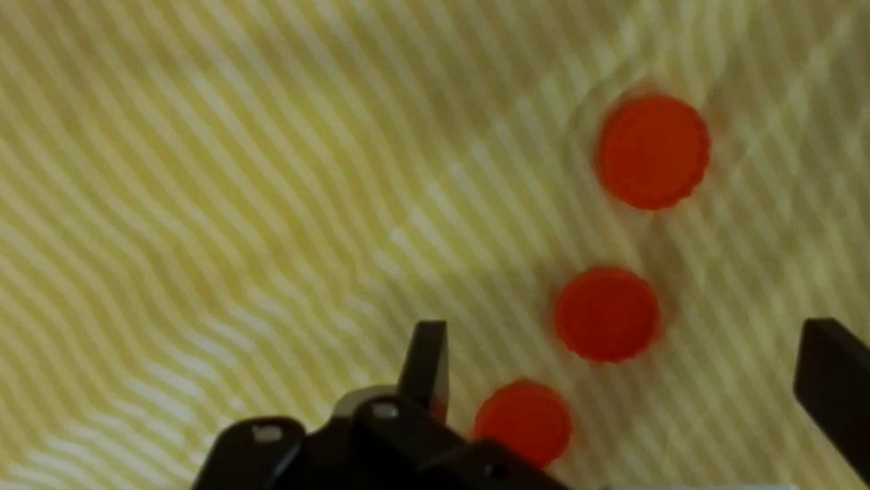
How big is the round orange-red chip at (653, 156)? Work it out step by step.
Actual size ≈ 3.1 cm
Endpoints: (653, 96), (653, 209)
Apparent size = 209 - 96 = 113 px
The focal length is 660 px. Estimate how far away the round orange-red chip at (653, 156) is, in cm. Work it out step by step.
Depth = focal length * actual size / apparent size = 660 * 3.1 / 113 = 18.1 cm
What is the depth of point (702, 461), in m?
0.21
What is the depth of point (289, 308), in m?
0.19
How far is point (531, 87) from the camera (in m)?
0.17
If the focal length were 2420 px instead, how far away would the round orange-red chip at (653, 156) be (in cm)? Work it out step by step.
Depth = focal length * actual size / apparent size = 2420 * 3.1 / 113 = 66.4 cm
